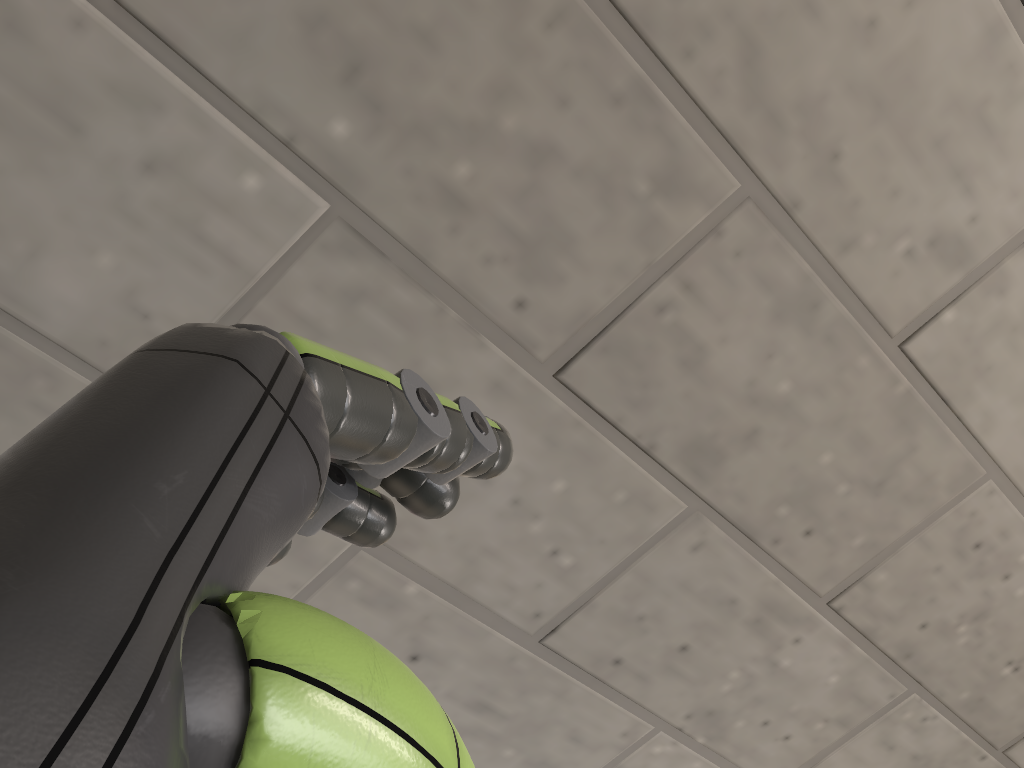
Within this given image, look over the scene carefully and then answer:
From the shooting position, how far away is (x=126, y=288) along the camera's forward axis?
0.69 meters

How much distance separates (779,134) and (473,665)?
58.4 cm

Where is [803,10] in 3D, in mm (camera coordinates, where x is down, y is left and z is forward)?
(-267, -208, 688)

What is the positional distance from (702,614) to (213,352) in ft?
3.08

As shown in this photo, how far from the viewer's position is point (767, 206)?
2.517 ft

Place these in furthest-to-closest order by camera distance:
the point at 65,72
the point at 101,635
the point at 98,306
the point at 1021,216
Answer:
the point at 1021,216
the point at 98,306
the point at 65,72
the point at 101,635

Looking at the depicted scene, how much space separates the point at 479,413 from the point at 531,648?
81.0 centimetres

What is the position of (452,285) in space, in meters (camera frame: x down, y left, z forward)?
(-0.076, 0.046, 0.747)

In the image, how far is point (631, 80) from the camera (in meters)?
0.69

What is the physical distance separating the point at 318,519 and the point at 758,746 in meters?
1.06

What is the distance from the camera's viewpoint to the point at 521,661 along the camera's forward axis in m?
0.98

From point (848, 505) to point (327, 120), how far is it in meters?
0.63

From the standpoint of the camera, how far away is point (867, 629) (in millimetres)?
1067

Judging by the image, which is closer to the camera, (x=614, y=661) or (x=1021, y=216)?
(x=1021, y=216)

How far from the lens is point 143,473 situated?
10.0 cm

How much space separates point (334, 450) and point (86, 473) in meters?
0.07

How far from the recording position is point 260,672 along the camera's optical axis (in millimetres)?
93

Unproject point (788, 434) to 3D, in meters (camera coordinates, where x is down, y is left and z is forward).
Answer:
(0.047, -0.257, 0.894)

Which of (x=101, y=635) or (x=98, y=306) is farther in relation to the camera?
(x=98, y=306)

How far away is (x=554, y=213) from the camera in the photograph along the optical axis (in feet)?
2.40

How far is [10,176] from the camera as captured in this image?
2.094 feet

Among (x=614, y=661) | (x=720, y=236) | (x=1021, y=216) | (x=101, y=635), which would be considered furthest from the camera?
(x=614, y=661)

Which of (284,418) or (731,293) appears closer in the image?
(284,418)
